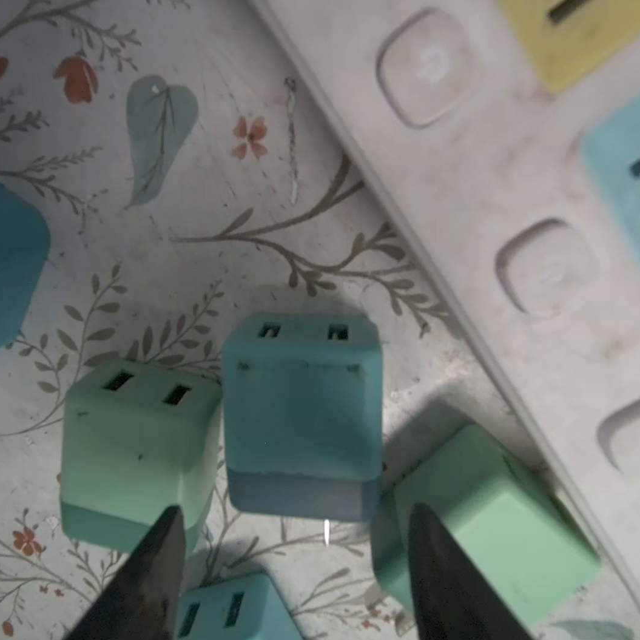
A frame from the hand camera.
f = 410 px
Query: How much left-right adjustment before the fingers are lined up with the green plug at pixel column 140, row 455?
Result: 4.1 centimeters left.
Query: Would the green plug at pixel column 140, row 455 remain out ahead of the end effector after it moves 1 centimeter forward? Yes or no?
Result: Yes.
